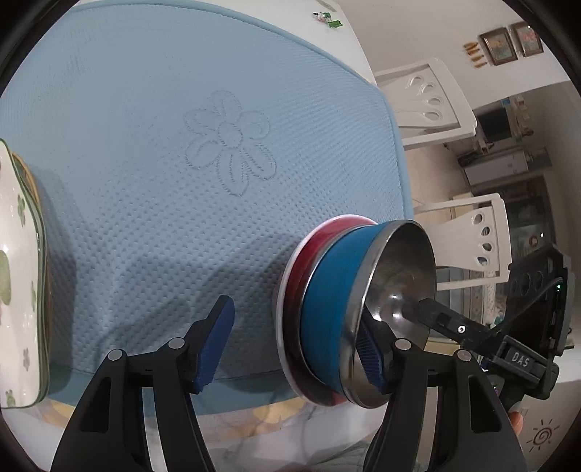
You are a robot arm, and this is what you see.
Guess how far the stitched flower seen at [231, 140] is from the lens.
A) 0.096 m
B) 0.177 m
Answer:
B
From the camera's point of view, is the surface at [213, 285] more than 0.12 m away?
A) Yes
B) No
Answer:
A
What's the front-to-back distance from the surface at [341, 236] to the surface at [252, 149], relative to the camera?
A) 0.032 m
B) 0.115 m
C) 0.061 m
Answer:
C
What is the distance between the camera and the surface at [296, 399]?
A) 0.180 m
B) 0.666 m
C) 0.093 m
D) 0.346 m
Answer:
A
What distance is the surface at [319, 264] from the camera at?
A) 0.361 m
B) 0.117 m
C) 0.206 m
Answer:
B
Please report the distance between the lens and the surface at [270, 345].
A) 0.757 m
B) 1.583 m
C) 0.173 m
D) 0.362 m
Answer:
C
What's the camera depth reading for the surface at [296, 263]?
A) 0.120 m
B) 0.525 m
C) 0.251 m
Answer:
A
